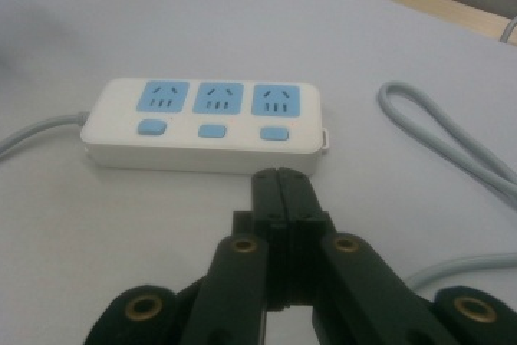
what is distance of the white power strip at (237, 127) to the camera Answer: About 8.4 inches
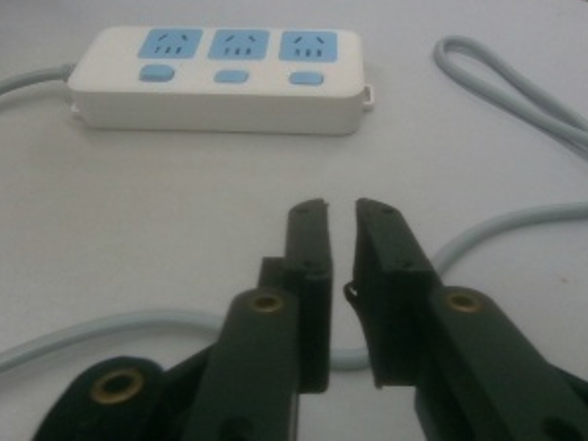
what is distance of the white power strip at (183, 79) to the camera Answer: About 9.2 inches
